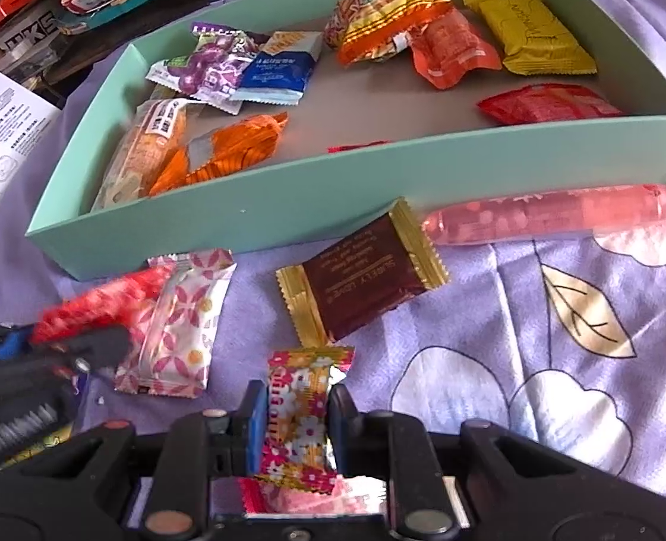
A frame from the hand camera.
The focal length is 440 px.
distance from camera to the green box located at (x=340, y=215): 22.2 cm.
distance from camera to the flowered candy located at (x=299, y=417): 14.3 cm.
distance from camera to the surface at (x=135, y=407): 21.1 cm.
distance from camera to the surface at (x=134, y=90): 36.1 cm.
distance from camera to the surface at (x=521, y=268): 20.0 cm.
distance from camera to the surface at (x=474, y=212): 20.4 cm.
